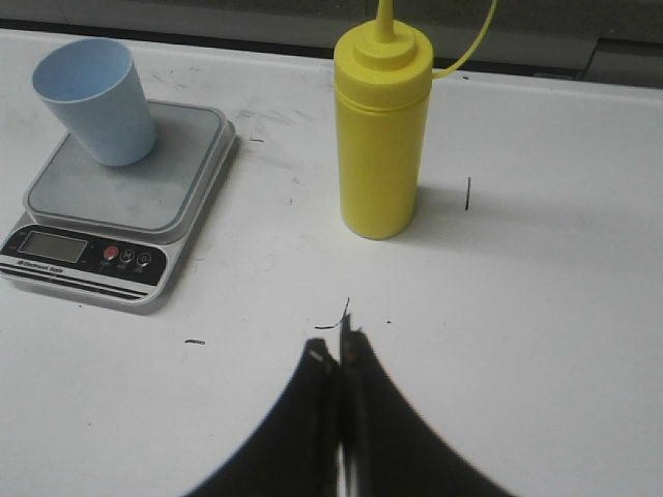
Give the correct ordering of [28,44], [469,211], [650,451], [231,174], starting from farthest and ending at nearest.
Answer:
[28,44] > [231,174] > [469,211] > [650,451]

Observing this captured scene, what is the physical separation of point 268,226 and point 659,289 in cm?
31.3

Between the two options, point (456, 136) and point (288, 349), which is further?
point (456, 136)

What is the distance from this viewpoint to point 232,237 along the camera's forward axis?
1.442 ft

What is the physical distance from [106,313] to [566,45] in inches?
19.29

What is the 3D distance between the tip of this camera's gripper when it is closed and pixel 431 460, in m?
0.05

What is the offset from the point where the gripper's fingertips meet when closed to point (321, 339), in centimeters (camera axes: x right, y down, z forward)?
(-0.8, 4.3, 25.3)

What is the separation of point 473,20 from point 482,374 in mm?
337

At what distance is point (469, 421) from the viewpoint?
0.35 meters

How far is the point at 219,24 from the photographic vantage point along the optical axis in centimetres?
57.0

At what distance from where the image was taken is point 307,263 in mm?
423

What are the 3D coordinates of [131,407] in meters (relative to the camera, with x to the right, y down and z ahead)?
(-0.140, 0.121, 0.364)

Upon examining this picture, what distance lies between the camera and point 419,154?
0.37 m

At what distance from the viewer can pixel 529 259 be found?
41.5 cm

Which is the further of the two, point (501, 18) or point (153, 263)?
point (501, 18)

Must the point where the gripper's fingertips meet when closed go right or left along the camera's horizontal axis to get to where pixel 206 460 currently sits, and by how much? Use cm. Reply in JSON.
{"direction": "left", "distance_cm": 8.4}

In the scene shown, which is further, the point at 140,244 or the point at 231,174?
the point at 231,174

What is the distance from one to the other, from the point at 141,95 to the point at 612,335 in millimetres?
403

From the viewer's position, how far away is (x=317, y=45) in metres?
0.57

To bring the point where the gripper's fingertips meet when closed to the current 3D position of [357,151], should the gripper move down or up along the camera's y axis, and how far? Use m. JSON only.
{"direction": "up", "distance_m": 0.089}

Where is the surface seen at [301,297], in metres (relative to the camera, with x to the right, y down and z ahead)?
(-0.021, 0.049, 0.406)

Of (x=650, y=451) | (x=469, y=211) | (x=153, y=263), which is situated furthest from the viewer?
(x=469, y=211)

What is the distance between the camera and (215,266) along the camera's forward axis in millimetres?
424

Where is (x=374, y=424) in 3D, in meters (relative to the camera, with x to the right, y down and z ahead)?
(0.007, 0.028, 0.077)

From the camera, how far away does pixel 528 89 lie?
52.6 centimetres

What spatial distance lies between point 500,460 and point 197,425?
0.669 feet

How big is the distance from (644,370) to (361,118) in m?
0.26
